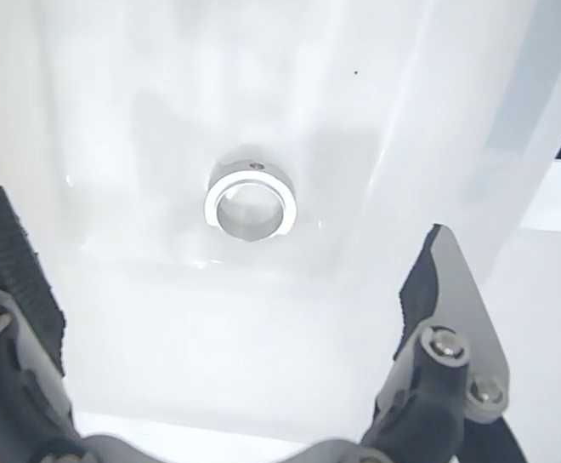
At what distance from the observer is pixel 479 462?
0.083 meters

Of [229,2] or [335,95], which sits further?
[335,95]

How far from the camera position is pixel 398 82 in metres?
0.196

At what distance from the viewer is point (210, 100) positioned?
196 millimetres

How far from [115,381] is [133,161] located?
19.8 centimetres

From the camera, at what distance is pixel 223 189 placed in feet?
0.687

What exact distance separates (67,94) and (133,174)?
0.176 ft

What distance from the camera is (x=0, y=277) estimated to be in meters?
0.079

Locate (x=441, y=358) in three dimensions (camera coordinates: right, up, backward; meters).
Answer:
(0.031, -0.025, -0.086)

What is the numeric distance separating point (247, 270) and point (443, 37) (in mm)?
161

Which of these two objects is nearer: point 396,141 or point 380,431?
point 380,431

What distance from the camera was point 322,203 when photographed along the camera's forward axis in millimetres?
232

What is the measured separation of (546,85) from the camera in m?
0.201

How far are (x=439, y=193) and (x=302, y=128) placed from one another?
84mm

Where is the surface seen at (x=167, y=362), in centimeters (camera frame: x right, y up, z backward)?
(-8.5, -9.9, -30.3)

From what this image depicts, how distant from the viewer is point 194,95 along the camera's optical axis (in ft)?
0.639
